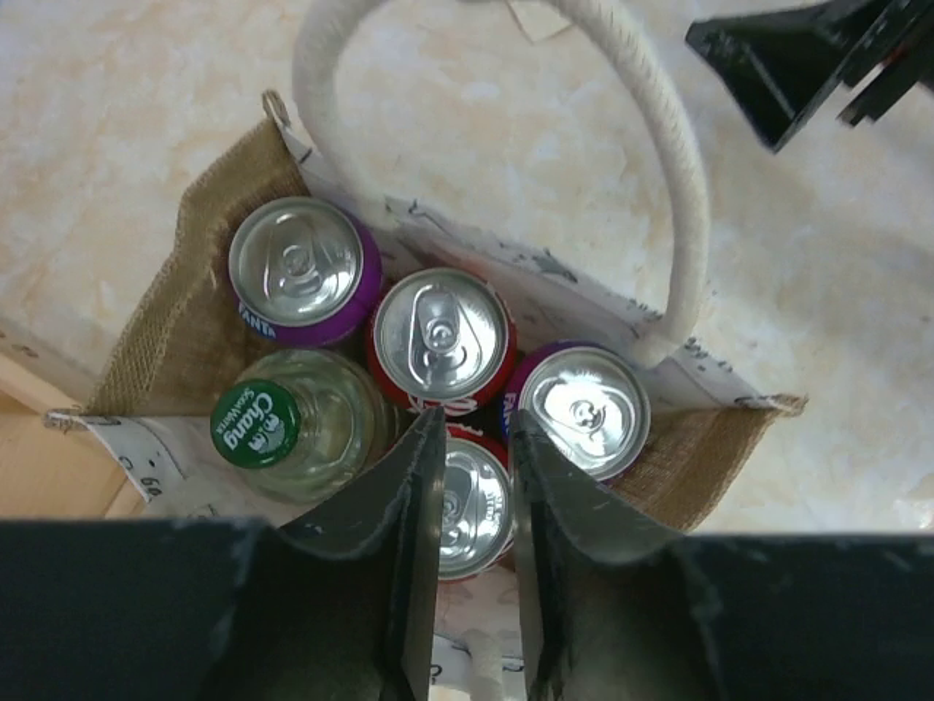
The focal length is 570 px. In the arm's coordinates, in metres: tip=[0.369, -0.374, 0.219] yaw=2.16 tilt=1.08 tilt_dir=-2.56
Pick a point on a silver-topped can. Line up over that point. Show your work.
Silver-topped can: at (475, 506)
Spot straight below the gripper: (478, 440)
Error right in the picture ≈ -0.001 m
Error up in the picture ≈ -0.025 m
Picture right, in the arm's axes = (cos(yaw), sin(yaw)) = (cos(2.16), sin(2.16)) = (-0.556, 0.831)
Picture up, in the arm's axes = (-sin(yaw), cos(yaw)) = (-0.831, -0.556)
Move = error right × picture right + error up × picture up = -0.001 × (-0.556, 0.831) + (-0.025) × (-0.831, -0.556) = (0.021, 0.013) m
New position = tip + move = (0.369, -0.374) + (0.021, 0.013) = (0.390, -0.361) m
Distance to move = √(0.021² + 0.013²) = 0.025 m
Lined up to begin with (within 0.02 m)? 0.025 ≥ 0.02, so no
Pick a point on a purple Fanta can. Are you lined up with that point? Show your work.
Purple Fanta can: at (301, 272)
Spot straight below the gripper: (478, 440)
Error right in the picture ≈ -0.071 m
Error up in the picture ≈ 0.066 m
Picture right, in the arm's axes = (cos(yaw), sin(yaw)) = (cos(2.16), sin(2.16)) = (-0.556, 0.831)
Picture up, in the arm's axes = (-sin(yaw), cos(yaw)) = (-0.831, -0.556)
Move = error right × picture right + error up × picture up = -0.071 × (-0.556, 0.831) + 0.066 × (-0.831, -0.556) = (-0.015, -0.096) m
New position = tip + move = (0.369, -0.374) + (-0.015, -0.096) = (0.354, -0.470) m
Distance to move = √((-0.015)² + (-0.096)²) = 0.097 m
Lined up (within 0.02 m)? 0.097 ≥ 0.02, so no
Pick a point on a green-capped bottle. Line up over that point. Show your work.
Green-capped bottle: at (259, 424)
Spot straight below the gripper: (478, 440)
Error right in the picture ≈ -0.064 m
Error up in the picture ≈ 0.001 m
Picture right, in the arm's axes = (cos(yaw), sin(yaw)) = (cos(2.16), sin(2.16)) = (-0.556, 0.831)
Picture up, in the arm's axes = (-sin(yaw), cos(yaw)) = (-0.831, -0.556)
Move = error right × picture right + error up × picture up = -0.064 × (-0.556, 0.831) + 0.001 × (-0.831, -0.556) = (0.035, -0.054) m
New position = tip + move = (0.369, -0.374) + (0.035, -0.054) = (0.404, -0.428) m
Distance to move = √(0.035² + (-0.054)²) = 0.064 m
Lined up to begin with (within 0.02 m)? 0.064 ≥ 0.02, so no
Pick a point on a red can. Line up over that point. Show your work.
Red can: at (441, 333)
Spot straight below the gripper: (478, 440)
Error right in the picture ≈ -0.015 m
Error up in the picture ≈ 0.042 m
Picture right, in the arm's axes = (cos(yaw), sin(yaw)) = (cos(2.16), sin(2.16)) = (-0.556, 0.831)
Picture up, in the arm's axes = (-sin(yaw), cos(yaw)) = (-0.831, -0.556)
Move = error right × picture right + error up × picture up = -0.015 × (-0.556, 0.831) + 0.042 × (-0.831, -0.556) = (-0.027, -0.036) m
New position = tip + move = (0.369, -0.374) + (-0.027, -0.036) = (0.342, -0.410) m
Distance to move = √((-0.027)² + (-0.036)²) = 0.045 m
Lined up to begin with (within 0.02 m)? 0.045 ≥ 0.02, so no
